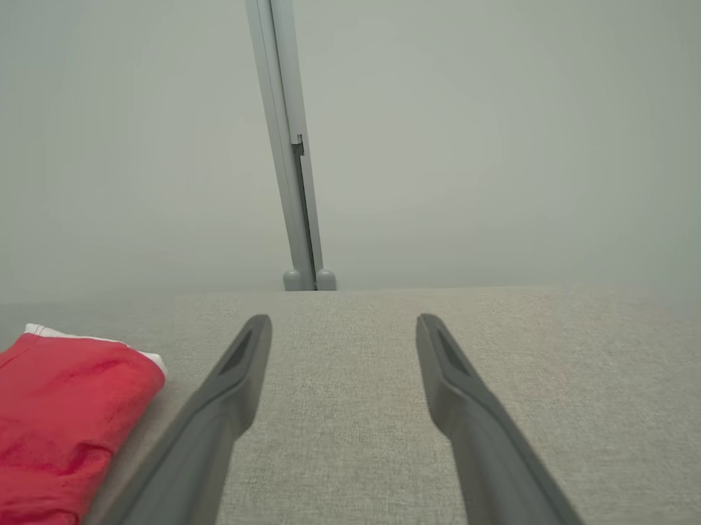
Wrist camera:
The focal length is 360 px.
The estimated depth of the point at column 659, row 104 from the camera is 572 millimetres.
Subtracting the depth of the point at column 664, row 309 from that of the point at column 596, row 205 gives 291 millimetres.
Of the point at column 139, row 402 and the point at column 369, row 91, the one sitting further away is the point at column 369, row 91.
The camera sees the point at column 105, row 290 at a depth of 825 millimetres.
